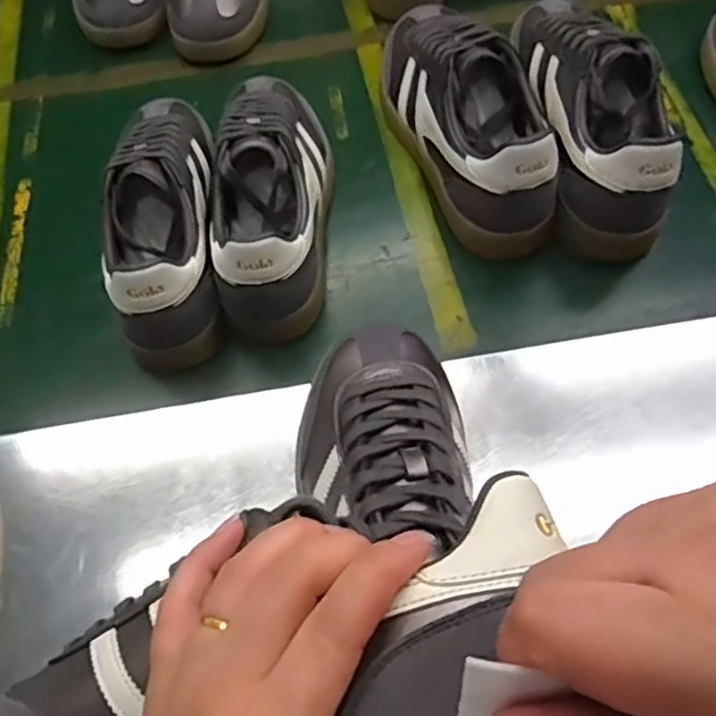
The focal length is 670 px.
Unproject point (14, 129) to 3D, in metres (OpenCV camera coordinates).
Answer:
(-0.313, -0.208, 0.601)

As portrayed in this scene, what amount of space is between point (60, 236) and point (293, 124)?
8.39 inches

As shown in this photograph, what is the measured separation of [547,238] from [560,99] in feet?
0.34

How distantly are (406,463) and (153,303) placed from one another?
0.20 m

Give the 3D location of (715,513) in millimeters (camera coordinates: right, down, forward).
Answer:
(84, 37, 158)

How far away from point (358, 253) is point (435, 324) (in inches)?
3.56

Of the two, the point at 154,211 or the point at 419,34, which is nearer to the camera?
the point at 154,211

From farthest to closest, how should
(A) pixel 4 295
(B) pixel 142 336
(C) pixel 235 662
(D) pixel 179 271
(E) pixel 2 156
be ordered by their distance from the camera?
(E) pixel 2 156 → (A) pixel 4 295 → (B) pixel 142 336 → (D) pixel 179 271 → (C) pixel 235 662

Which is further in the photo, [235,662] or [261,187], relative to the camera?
[261,187]

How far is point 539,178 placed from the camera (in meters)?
0.45

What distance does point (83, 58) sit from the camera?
2.142 ft

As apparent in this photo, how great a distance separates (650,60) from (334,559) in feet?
1.39

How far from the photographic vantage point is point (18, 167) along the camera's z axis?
0.58 meters

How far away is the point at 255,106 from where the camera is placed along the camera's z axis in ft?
1.71

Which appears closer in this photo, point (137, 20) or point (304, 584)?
point (304, 584)

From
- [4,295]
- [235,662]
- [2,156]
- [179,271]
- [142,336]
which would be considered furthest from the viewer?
[2,156]

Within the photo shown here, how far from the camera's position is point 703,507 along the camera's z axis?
0.16m

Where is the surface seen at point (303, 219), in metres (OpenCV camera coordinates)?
(-0.037, -0.095, 0.456)

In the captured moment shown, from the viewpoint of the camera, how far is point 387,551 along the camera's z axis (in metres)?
0.20

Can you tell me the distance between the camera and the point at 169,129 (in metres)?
0.50

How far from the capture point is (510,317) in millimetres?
500

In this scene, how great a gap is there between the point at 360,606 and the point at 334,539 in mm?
29

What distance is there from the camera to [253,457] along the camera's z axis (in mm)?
409
